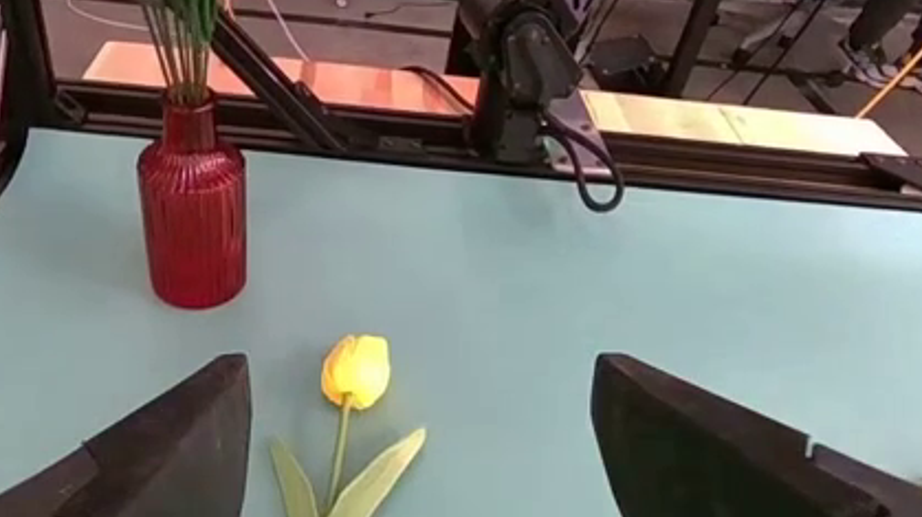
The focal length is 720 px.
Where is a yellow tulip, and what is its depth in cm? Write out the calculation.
Position in the image: (359, 359)
Edges: (356, 337), (356, 408)
Span in the image = 408 - 337 = 71 px
True span ≈ 3.6 cm
Distance = focal length · true span / span in the image = 720 · 3.6 / 71 = 36.5 cm
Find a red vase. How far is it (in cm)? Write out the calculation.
Position in the image: (188, 163)
Edges: (141, 204), (244, 199)
Span in the image = √((244 - 141)² + (204 - 199)²) = 103 px
True span ≈ 5.5 cm
Distance = focal length · true span / span in the image = 720 · 5.5 / 103 = 38.4 cm
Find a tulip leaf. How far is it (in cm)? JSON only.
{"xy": [379, 478], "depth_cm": 33.0}
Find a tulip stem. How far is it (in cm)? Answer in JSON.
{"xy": [339, 452], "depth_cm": 35.7}
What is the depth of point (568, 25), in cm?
49.6
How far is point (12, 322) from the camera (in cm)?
40.7
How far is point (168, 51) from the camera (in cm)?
34.9
